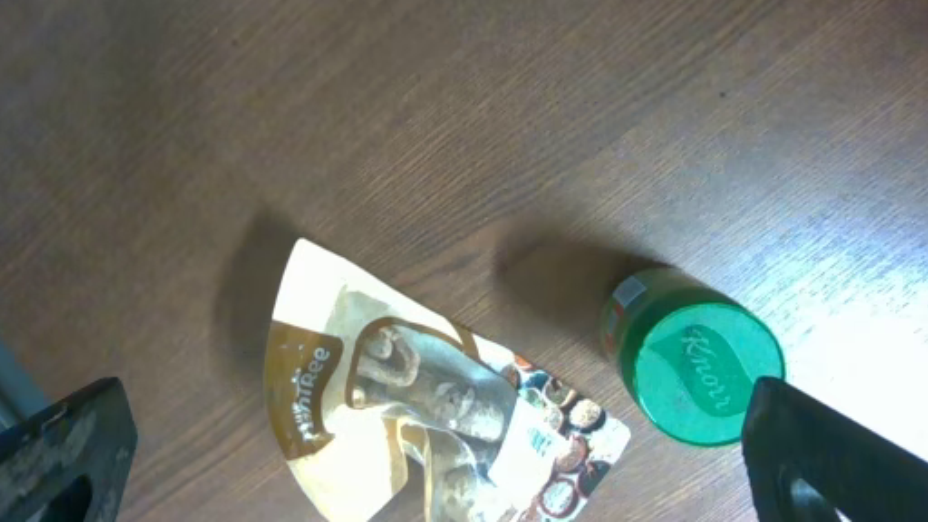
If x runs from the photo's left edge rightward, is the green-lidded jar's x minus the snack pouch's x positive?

Yes.

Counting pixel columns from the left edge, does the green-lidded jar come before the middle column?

No.

